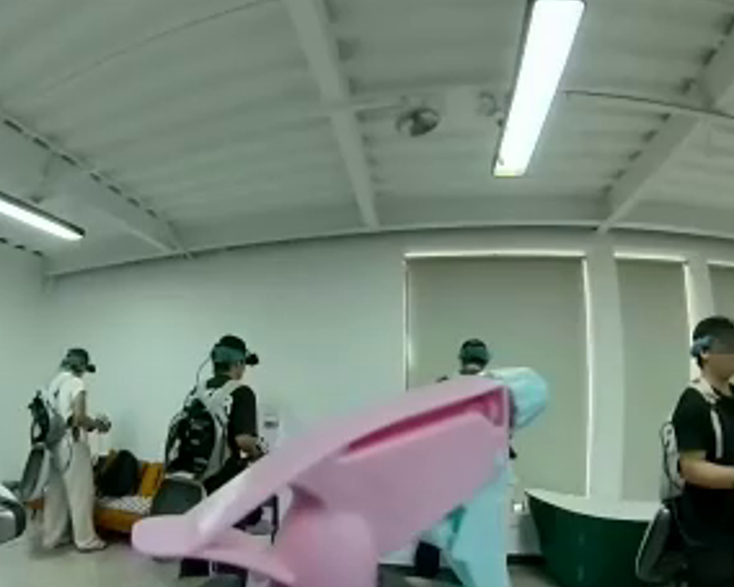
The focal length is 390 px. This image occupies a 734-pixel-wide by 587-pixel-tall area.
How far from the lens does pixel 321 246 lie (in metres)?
3.680

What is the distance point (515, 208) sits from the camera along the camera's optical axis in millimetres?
3299

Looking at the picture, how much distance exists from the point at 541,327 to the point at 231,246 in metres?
2.980

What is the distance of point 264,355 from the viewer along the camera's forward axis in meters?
3.454

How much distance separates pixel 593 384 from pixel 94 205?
4355 millimetres

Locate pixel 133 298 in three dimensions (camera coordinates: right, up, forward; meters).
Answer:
(-2.470, 0.030, 3.757)

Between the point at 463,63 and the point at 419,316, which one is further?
the point at 419,316

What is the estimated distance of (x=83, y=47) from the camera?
1.538 meters

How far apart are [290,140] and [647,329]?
3.341 metres

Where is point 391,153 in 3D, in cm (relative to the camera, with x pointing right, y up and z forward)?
(18.0, 97.4, 277.7)

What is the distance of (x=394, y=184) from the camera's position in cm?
316.5

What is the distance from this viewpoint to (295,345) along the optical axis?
11.348 feet

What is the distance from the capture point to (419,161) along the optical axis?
2866 millimetres

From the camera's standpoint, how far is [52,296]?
3.901 m

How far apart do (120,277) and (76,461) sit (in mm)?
2145

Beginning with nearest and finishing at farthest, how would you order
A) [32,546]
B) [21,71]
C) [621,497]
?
[21,71] → [32,546] → [621,497]

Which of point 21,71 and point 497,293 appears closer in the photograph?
point 21,71

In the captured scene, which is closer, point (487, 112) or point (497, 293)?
point (487, 112)

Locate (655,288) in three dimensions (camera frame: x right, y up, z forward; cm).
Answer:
(265.7, 15.4, 335.0)

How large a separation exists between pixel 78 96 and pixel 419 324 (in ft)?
9.834

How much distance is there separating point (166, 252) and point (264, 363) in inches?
60.65

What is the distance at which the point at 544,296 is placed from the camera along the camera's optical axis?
346.8cm

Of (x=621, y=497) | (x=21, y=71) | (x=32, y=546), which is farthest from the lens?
(x=621, y=497)
